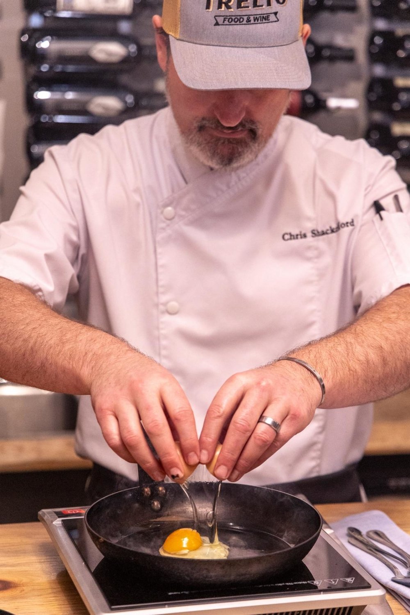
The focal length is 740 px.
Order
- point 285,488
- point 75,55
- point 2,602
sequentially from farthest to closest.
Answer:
point 75,55 > point 285,488 > point 2,602

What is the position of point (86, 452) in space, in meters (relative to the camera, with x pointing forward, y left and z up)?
(1.65, 0.26, -0.32)

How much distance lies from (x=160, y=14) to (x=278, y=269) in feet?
3.84

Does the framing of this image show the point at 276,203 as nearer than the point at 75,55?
Yes

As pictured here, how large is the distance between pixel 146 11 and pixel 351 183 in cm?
108

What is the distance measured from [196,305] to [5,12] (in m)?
1.39

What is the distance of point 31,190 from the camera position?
1.65 meters

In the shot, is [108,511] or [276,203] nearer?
[108,511]

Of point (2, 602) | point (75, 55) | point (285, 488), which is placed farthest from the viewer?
point (75, 55)

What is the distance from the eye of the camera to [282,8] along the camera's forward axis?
1436 mm

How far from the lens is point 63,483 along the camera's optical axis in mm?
2299

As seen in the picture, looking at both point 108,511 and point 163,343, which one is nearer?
point 108,511

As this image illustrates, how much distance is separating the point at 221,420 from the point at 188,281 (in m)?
0.69

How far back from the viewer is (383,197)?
5.59ft

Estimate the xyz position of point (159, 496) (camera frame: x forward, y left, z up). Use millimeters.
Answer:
(1082, 66, -274)

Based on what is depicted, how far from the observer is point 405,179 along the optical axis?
2.64 metres

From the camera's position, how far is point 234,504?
108cm

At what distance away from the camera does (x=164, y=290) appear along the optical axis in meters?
1.65

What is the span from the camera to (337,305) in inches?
67.4

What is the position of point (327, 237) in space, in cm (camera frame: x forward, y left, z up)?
(170, -28, 16)

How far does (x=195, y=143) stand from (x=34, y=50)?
1004mm

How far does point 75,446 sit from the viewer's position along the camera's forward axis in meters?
1.70

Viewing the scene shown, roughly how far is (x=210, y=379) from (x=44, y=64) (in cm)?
121
